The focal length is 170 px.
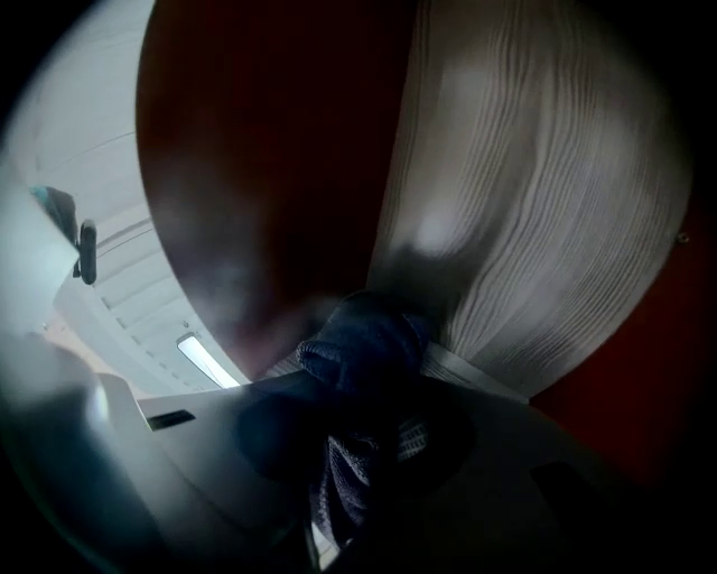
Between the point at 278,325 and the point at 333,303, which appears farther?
the point at 333,303

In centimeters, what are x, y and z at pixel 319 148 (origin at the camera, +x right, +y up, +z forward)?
(-1.7, 6.2, 6.4)

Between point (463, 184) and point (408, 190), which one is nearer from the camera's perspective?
point (463, 184)

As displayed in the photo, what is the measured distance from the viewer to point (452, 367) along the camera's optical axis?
0.421 feet

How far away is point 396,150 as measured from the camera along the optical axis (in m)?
0.100

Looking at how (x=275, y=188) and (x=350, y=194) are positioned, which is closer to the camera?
(x=275, y=188)

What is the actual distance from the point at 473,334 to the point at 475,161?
125mm

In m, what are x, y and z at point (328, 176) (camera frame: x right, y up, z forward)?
(-0.014, 0.055, 0.077)

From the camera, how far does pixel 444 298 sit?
127 millimetres

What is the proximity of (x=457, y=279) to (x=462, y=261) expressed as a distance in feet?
0.047

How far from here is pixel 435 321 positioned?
0.140 metres

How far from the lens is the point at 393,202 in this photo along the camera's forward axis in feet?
0.394

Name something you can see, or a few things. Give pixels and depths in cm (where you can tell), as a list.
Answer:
- pale wood-grain board (538, 203)
- red-brown back panel (259, 169): 5.0 cm

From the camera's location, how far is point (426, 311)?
0.465 ft

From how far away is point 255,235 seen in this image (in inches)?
2.49

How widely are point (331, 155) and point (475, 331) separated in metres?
0.156

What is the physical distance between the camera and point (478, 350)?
0.397 feet

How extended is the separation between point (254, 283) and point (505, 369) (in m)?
0.195
